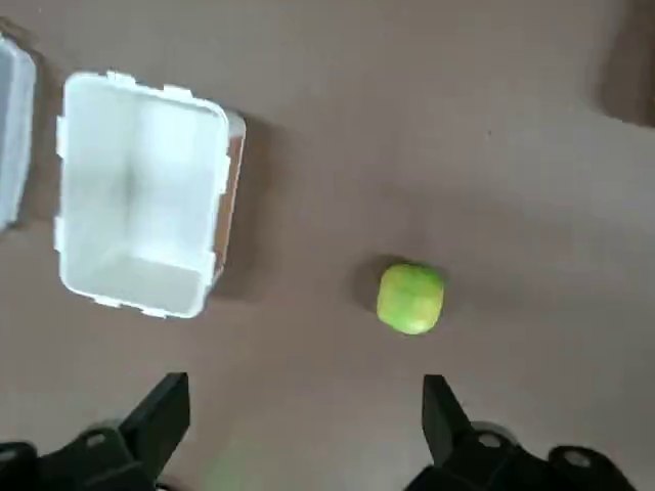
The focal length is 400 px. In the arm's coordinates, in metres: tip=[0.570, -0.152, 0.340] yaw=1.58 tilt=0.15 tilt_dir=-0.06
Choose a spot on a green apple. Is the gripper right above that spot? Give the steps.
Green apple: pixel (409, 297)
Spot straight below the gripper: (329, 215)
Offset right in the image ≈ 0.090 m
Offset up in the image ≈ -0.080 m
Image right, in the arm's axes = (cos(yaw), sin(yaw)) = (cos(1.58), sin(1.58)) = (-0.009, 1.000)
Image up, in the arm's axes = (-sin(yaw), cos(yaw)) = (-1.000, -0.009)
Move = offset right × image right + offset up × image up = 0.090 × (-0.009, 1.000) + (-0.080) × (-1.000, -0.009) = (0.079, 0.091) m
Target = tip + move = (0.570, -0.152) + (0.079, 0.091) = (0.649, -0.061) m
Length of the move = √(0.079² + 0.091²) = 0.121 m
Lined up (within 0.02 m)? 0.121 ≥ 0.02, so no
